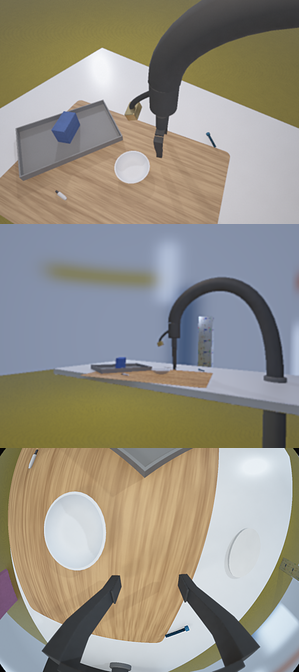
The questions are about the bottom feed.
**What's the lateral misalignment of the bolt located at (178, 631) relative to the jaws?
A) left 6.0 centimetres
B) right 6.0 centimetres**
B

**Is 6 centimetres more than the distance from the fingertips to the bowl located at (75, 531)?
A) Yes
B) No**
B

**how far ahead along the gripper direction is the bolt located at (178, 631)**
1.7 centimetres

